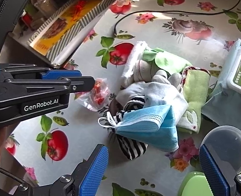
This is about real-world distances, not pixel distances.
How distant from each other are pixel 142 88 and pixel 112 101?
7.8 cm

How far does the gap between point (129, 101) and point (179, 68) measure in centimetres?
10.1

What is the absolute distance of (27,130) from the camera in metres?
0.37

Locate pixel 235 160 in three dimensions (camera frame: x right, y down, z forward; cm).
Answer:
(14.0, 7.9, 14.8)

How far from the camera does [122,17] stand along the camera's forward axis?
41.7 centimetres

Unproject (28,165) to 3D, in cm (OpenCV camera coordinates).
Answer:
(-24.3, 16.0, 32.8)

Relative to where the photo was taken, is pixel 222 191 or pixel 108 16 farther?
pixel 108 16

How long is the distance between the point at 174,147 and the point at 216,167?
0.09 metres

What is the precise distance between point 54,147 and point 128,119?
0.694 feet

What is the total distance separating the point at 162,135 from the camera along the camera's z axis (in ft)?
0.55

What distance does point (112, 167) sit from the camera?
259 millimetres

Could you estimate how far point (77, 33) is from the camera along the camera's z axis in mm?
471

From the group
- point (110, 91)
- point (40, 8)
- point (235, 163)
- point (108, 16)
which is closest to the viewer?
point (235, 163)

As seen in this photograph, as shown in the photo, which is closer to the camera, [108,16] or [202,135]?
[202,135]

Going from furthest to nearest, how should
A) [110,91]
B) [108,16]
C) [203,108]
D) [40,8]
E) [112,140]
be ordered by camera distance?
[40,8]
[108,16]
[110,91]
[112,140]
[203,108]

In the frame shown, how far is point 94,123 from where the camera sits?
308 mm

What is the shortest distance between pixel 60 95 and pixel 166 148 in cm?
12.7

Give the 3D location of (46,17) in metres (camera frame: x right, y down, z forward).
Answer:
(-0.347, -0.355, 0.592)

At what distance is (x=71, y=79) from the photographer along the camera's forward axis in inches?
6.75

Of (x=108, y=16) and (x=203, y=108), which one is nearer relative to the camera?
(x=203, y=108)

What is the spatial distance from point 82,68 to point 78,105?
10.0 centimetres

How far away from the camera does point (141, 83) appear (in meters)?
0.27

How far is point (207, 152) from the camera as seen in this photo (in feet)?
0.32
